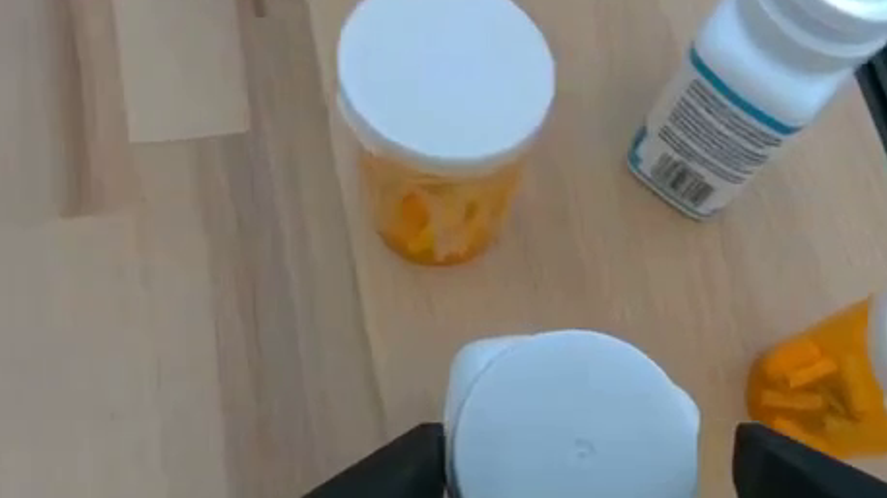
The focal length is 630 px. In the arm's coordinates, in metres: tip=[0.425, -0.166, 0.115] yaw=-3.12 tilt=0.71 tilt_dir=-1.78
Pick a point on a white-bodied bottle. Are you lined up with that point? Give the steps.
White-bodied bottle: pixel (572, 458)
Going straight down, the gripper lands at: (599, 442)
Offset right in the image ≈ -0.008 m
Offset up in the image ≈ -0.005 m
Image right, in the arm's axes = (cos(yaw), sin(yaw)) = (cos(-3.12), sin(-3.12)) = (-1.000, -0.022)
Image up, in the arm's axes = (-sin(yaw), cos(yaw)) = (0.022, -1.000)
Move = offset right × image right + offset up × image up = -0.008 × (-1.000, -0.022) + (-0.005) × (0.022, -1.000) = (0.008, 0.005) m
New position = tip + move = (0.425, -0.166) + (0.008, 0.005) = (0.433, -0.161) m
Distance to move = √(0.008² + 0.005²) = 0.009 m
Lined up (within 0.02 m)? 0.009 < 0.02, so yes
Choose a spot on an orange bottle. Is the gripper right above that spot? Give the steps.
Orange bottle: pixel (442, 119)
Going straight down, the gripper lands at: (599, 442)
Offset right in the image ≈ -0.031 m
Offset up in the image ≈ 0.064 m
Image right, in the arm's axes = (cos(yaw), sin(yaw)) = (cos(-3.12), sin(-3.12)) = (-1.000, -0.022)
Image up, in the arm's axes = (-sin(yaw), cos(yaw)) = (0.022, -1.000)
Move = offset right × image right + offset up × image up = -0.031 × (-1.000, -0.022) + 0.064 × (0.022, -1.000) = (0.032, -0.063) m
New position = tip + move = (0.425, -0.166) + (0.032, -0.063) = (0.457, -0.229) m
Distance to move = √(0.032² + (-0.063)²) = 0.071 m
Lined up (within 0.02 m)? 0.071 ≥ 0.02, so no
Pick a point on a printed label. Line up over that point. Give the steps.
Printed label: pixel (715, 136)
Going straight down, the gripper lands at: (599, 442)
Offset right in the image ≈ 0.043 m
Offset up in the image ≈ 0.089 m
Image right, in the arm's axes = (cos(yaw), sin(yaw)) = (cos(-3.12), sin(-3.12)) = (-1.000, -0.022)
Image up, in the arm's axes = (-sin(yaw), cos(yaw)) = (0.022, -1.000)
Move = offset right × image right + offset up × image up = 0.043 × (-1.000, -0.022) + 0.089 × (0.022, -1.000) = (-0.041, -0.090) m
New position = tip + move = (0.425, -0.166) + (-0.041, -0.090) = (0.384, -0.256) m
Distance to move = √((-0.041)² + (-0.090)²) = 0.099 m
Lined up to begin with (within 0.02 m)? 0.099 ≥ 0.02, so no
